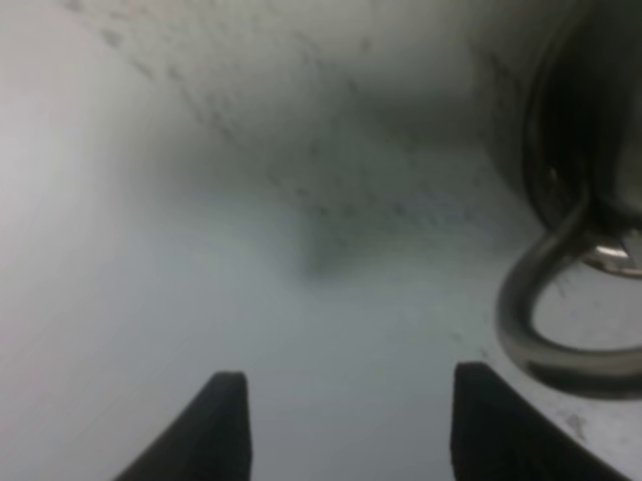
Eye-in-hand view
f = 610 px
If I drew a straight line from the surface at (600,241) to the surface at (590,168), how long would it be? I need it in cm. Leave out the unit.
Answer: 2.0
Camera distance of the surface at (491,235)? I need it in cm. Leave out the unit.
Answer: 16.5
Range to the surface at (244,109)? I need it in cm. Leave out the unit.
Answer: 14.1
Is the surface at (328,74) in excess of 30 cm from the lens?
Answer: no
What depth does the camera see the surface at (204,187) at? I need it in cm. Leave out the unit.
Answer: 14.8
